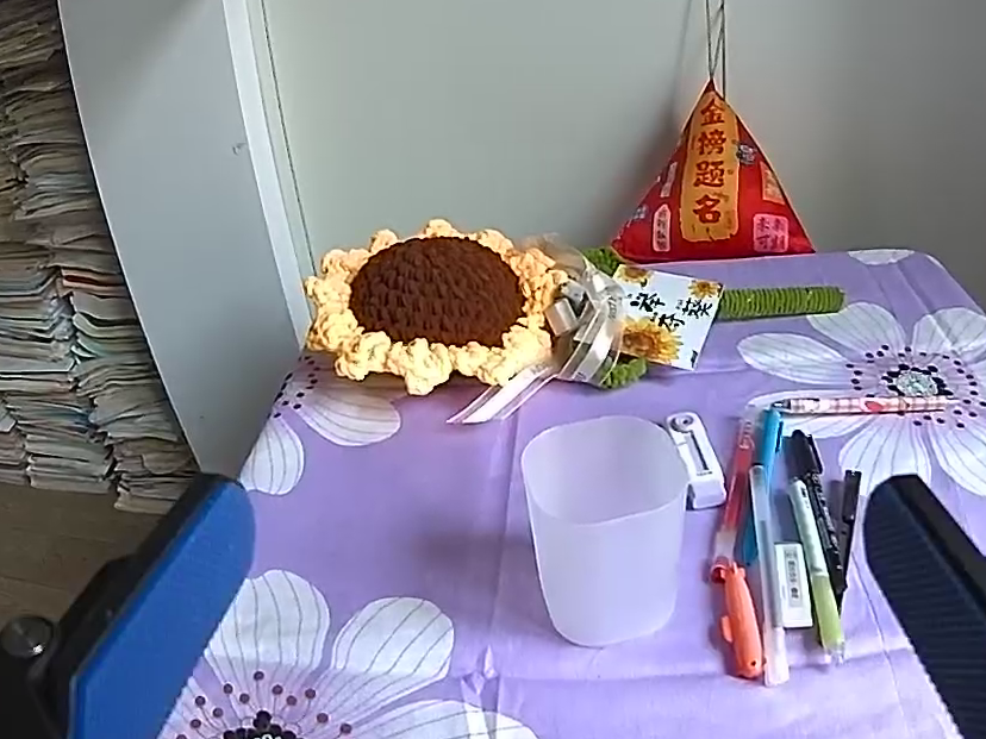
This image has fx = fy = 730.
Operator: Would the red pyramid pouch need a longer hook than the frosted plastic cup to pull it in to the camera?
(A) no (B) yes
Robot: B
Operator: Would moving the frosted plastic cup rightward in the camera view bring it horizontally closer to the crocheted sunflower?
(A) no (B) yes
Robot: A
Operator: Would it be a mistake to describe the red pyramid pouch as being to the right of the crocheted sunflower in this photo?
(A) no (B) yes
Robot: A
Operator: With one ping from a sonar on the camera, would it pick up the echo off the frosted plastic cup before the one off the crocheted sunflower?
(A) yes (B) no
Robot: A
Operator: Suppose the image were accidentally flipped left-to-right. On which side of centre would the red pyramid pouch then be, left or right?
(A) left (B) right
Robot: A
